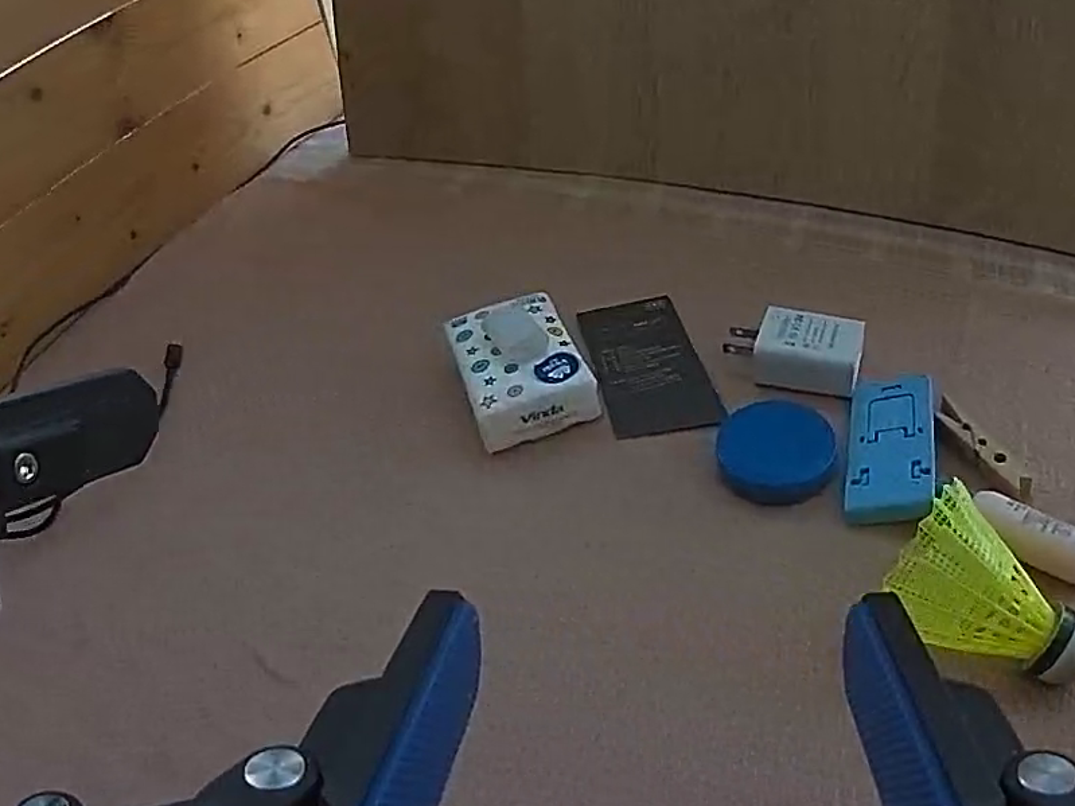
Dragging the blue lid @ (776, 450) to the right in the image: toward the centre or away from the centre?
Away from the centre
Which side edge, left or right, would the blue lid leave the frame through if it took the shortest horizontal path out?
Right
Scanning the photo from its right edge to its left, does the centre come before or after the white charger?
After
